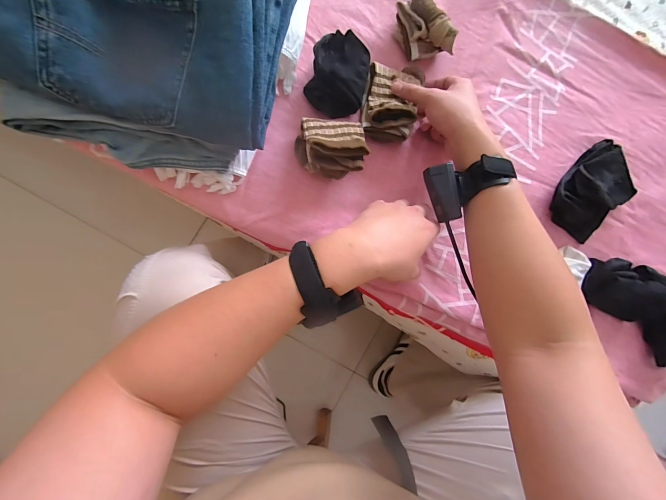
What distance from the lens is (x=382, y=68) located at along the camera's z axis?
1.419ft

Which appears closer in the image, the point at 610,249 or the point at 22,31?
the point at 22,31

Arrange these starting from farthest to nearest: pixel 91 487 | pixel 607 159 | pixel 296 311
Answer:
pixel 607 159 > pixel 296 311 > pixel 91 487

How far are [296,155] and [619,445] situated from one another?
0.426 meters

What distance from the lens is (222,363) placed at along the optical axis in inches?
10.47

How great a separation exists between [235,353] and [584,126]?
62.1cm

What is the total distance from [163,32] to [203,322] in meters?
0.289

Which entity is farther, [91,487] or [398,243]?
[398,243]

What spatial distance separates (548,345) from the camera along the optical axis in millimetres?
280

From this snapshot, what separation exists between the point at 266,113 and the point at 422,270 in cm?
29.9

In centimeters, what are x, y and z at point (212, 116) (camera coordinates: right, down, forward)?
(-12.7, -14.1, 32.2)

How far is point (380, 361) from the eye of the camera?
93.9 cm

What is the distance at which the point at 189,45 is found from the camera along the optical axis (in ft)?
1.024

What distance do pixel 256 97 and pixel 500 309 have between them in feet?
1.120

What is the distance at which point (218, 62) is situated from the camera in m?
0.307

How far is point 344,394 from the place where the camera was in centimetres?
93.2

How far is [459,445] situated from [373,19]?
0.650 metres

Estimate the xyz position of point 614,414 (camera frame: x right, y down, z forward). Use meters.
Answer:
(0.218, 0.127, 0.237)

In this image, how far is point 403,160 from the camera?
1.483 ft

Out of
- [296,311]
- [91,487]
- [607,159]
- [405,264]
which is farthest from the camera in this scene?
[607,159]

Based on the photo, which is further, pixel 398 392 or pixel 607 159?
pixel 398 392

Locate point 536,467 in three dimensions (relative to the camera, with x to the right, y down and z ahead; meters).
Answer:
(0.162, 0.173, 0.243)

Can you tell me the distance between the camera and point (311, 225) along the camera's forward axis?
421mm
